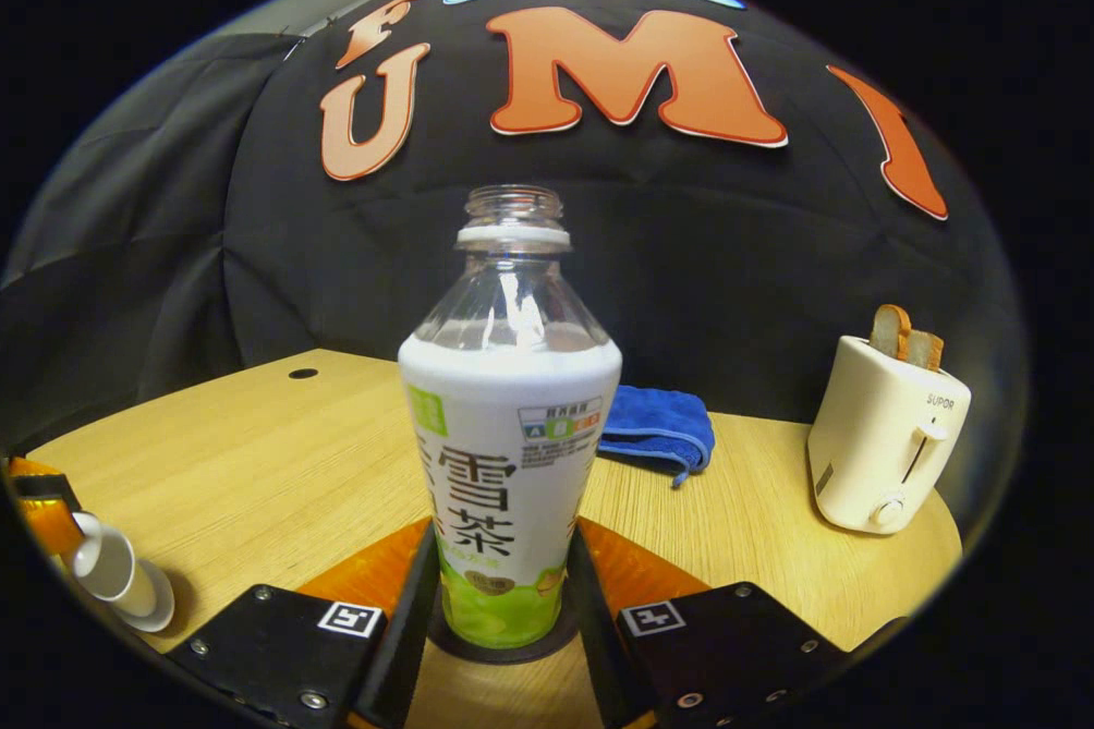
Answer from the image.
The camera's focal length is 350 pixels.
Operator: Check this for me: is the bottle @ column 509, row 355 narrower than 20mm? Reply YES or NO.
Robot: NO
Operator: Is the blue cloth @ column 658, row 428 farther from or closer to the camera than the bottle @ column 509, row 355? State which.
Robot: farther
